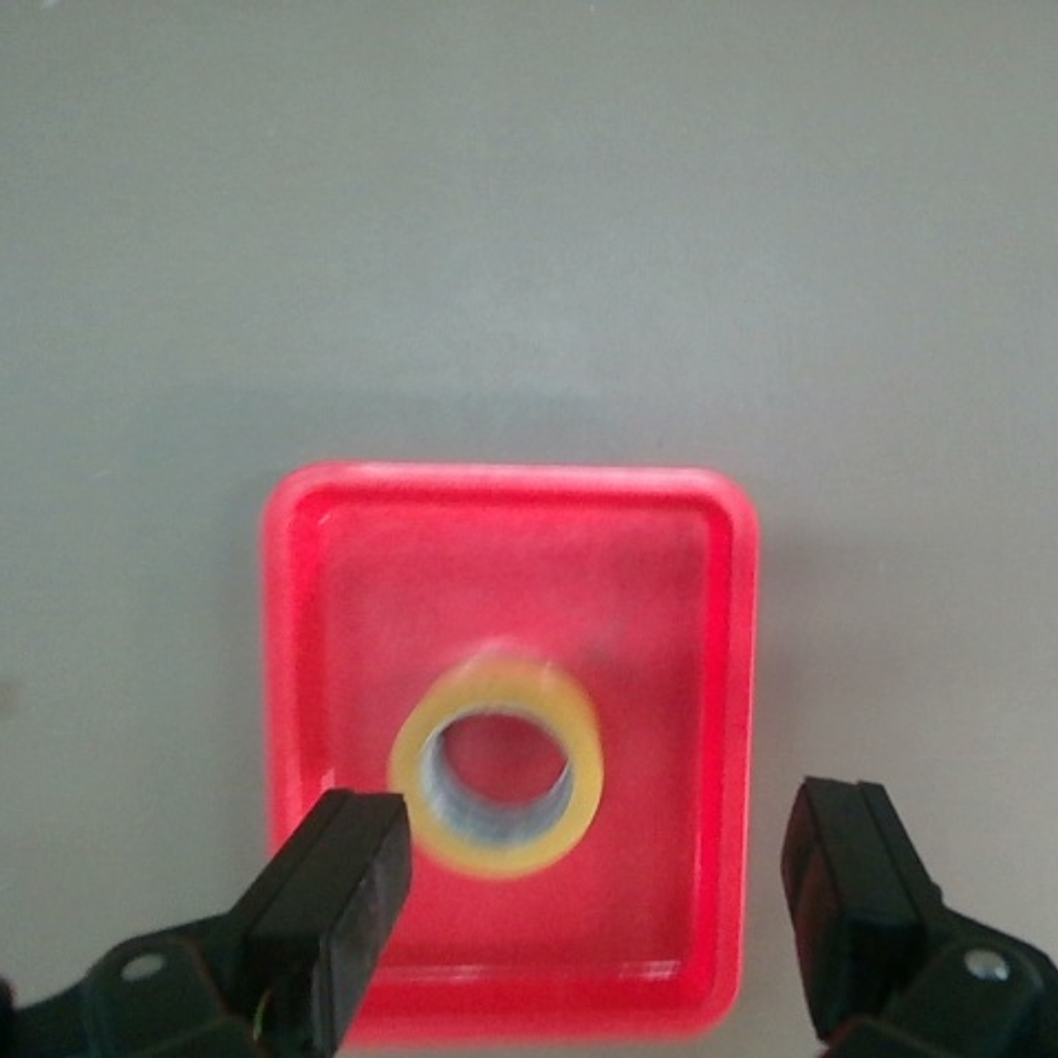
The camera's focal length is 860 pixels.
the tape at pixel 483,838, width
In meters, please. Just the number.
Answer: 0.115
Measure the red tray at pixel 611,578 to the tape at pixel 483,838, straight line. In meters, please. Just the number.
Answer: 0.160
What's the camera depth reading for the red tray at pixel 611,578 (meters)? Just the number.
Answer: 0.494
